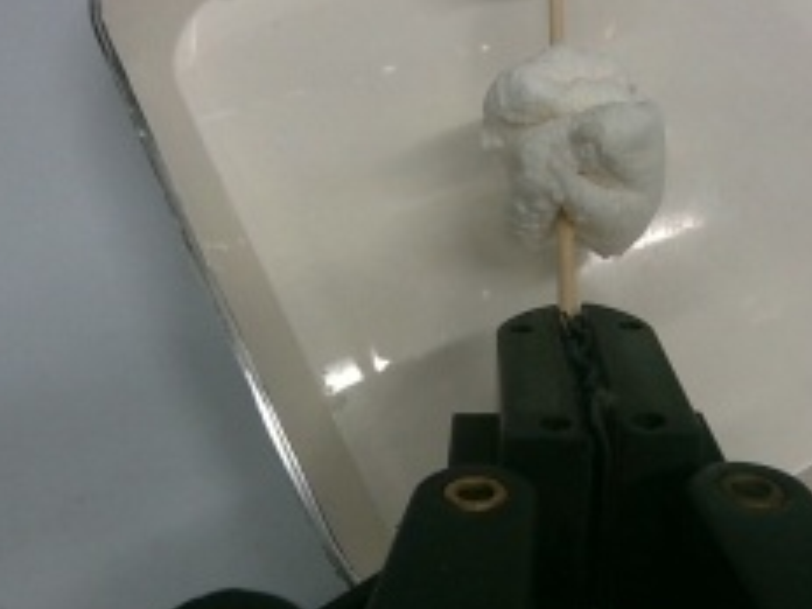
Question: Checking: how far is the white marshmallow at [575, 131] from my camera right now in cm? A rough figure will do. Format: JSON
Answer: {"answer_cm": 10}

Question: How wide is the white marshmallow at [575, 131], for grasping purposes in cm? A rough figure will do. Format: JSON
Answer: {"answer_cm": 2}

